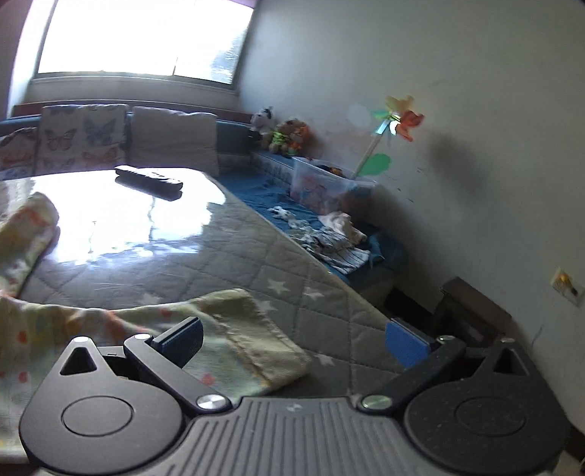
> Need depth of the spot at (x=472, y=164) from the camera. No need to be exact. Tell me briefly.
Approximately 41 in.
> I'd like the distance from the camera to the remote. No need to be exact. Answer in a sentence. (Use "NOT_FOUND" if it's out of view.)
It's 18 in away.
